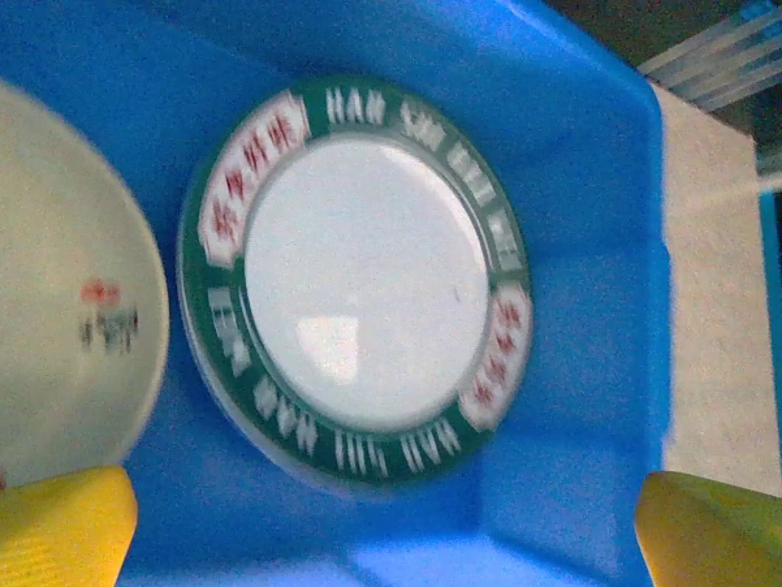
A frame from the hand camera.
Question: does the gripper need to shift right to line up with the pale plate located at (38, 326)
Format: JSON
Answer: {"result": false}

Question: After going 40 mm forward, am I still short of the pale plate located at (38, 326)? Format: JSON
Answer: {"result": true}

